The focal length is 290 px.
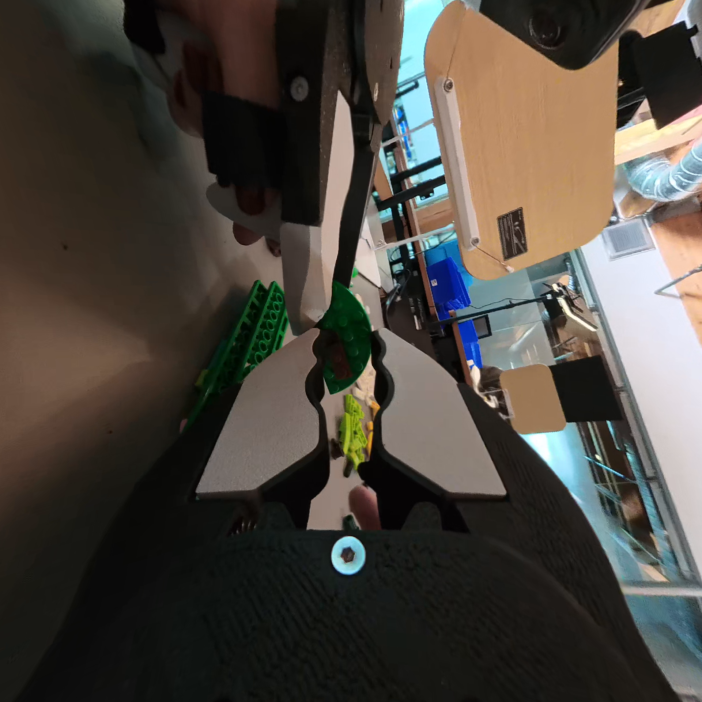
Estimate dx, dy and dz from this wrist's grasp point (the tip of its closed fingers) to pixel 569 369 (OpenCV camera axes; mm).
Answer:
(1039, 96, 1253)

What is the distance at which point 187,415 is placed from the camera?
11.8cm

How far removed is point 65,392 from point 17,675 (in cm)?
6.3

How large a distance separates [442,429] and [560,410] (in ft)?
5.536

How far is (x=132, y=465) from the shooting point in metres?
0.095

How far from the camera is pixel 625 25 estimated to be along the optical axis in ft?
0.298

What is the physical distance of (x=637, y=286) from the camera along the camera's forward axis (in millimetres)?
3156

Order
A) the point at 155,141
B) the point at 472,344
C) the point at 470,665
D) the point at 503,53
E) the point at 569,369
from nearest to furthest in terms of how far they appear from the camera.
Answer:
1. the point at 470,665
2. the point at 155,141
3. the point at 503,53
4. the point at 569,369
5. the point at 472,344

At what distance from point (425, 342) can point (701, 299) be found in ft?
13.316

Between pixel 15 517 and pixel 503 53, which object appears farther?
pixel 503 53

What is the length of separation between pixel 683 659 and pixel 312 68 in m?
5.325

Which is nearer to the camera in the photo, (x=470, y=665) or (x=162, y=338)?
(x=470, y=665)

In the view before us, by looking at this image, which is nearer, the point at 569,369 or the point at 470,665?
the point at 470,665

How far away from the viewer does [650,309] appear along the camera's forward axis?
3085 millimetres

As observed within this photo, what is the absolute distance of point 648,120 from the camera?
224.3 centimetres

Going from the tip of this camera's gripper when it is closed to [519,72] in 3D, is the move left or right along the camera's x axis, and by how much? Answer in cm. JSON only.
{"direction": "right", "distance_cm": 21.1}

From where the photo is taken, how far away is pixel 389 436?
0.076m

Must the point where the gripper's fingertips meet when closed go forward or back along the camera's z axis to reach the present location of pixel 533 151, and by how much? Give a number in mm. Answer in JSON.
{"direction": "forward", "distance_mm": 263}

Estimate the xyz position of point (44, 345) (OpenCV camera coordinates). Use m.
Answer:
(-0.085, -0.001, 0.082)

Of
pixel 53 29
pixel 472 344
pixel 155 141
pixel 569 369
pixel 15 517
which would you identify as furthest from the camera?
pixel 472 344

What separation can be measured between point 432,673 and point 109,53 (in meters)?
0.215

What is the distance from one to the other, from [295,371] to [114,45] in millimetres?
161

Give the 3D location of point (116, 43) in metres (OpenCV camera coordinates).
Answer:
(-0.101, -0.132, 0.127)

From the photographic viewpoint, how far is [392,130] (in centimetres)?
197.7

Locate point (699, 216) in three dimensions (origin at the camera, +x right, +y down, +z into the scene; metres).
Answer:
(3.549, -1.372, 2.999)

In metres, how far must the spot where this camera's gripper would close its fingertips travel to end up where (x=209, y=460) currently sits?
0.088

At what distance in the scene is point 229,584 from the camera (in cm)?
4.6
